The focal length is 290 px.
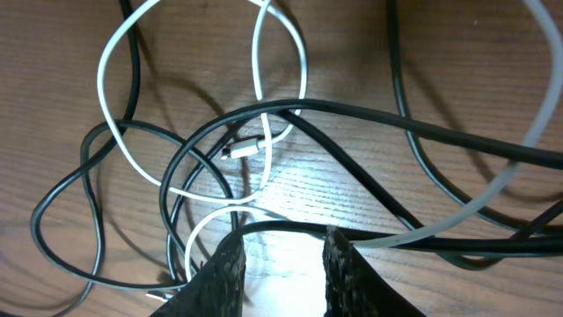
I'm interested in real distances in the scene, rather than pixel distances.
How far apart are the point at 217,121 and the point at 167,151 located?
5.6 centimetres

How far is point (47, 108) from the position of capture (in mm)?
200

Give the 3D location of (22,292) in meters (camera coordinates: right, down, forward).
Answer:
(-0.238, 0.126, 0.263)

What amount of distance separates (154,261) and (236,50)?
0.557 feet

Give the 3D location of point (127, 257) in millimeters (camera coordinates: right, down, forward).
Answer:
(-120, 79, 225)

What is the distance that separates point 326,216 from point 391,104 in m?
0.078

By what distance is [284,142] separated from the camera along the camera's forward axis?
6.84 inches

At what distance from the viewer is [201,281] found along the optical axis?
0.065m

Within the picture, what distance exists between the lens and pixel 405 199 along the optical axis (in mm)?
169

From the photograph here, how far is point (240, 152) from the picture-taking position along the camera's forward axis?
6.92 inches

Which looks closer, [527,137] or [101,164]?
[527,137]

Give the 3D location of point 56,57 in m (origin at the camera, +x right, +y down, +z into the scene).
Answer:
(-0.147, -0.066, 0.187)

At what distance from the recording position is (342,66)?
15.5cm

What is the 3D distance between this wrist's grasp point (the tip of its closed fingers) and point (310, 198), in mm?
88

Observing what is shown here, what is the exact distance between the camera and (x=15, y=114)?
0.680 ft

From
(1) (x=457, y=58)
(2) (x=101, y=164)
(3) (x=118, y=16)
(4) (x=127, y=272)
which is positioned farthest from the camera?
(4) (x=127, y=272)

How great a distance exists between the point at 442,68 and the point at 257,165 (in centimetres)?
11.6

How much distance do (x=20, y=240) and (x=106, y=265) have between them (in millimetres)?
83

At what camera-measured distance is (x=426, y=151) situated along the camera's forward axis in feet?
0.521

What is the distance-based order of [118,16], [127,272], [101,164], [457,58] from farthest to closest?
[127,272] > [101,164] > [118,16] > [457,58]

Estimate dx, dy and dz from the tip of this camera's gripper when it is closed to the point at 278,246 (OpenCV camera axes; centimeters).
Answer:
(0.0, 2.6, 10.0)

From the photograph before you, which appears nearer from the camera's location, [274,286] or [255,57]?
[255,57]

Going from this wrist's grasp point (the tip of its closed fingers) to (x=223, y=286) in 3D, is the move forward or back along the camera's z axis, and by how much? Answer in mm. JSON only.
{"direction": "back", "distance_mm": 22}

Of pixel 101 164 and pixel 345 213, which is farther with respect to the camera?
pixel 101 164

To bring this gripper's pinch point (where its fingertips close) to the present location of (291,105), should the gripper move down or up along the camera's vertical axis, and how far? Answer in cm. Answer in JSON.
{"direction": "up", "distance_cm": 6.4}

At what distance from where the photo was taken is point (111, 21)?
17.3cm

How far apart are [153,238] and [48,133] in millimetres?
108
